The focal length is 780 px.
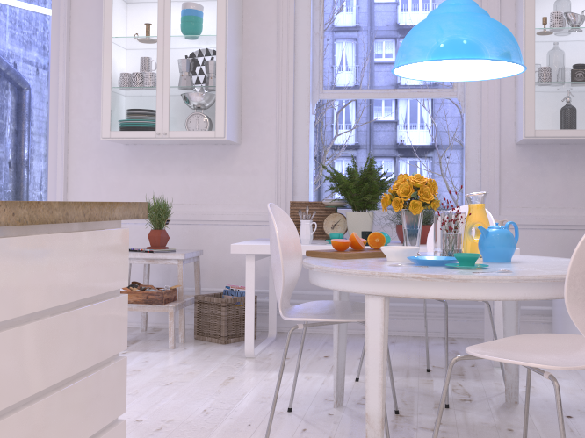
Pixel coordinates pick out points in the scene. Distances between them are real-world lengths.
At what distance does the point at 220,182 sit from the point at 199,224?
1.05 feet

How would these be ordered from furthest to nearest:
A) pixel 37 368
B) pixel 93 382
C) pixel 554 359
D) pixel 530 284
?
pixel 530 284, pixel 554 359, pixel 93 382, pixel 37 368

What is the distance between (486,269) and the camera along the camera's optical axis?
8.50 feet

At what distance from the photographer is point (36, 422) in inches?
60.0

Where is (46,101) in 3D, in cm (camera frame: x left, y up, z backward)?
(204, 98, -651)

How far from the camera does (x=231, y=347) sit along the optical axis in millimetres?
4595

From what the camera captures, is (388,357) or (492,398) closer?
(388,357)

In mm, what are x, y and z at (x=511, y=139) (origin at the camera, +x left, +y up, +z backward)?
(-1403, 511, -4927)

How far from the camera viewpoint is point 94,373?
1.78m

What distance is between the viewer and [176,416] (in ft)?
10.2

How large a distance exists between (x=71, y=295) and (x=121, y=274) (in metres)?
0.27

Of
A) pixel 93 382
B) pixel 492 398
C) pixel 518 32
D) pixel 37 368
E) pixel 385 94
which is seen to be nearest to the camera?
pixel 37 368

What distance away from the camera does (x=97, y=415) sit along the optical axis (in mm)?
1807

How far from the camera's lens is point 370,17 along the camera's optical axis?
5.21 metres

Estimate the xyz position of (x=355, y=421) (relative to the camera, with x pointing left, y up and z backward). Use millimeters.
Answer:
(-244, -783, -3048)

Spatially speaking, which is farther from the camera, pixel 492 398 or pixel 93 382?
pixel 492 398

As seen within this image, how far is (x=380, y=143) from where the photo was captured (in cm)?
839

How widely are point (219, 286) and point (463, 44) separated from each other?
278 cm

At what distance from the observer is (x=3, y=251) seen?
4.55ft

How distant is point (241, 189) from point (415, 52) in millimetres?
2336

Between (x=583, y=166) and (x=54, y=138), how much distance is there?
358 cm

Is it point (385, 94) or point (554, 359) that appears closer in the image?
point (554, 359)

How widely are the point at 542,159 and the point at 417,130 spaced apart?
3479mm
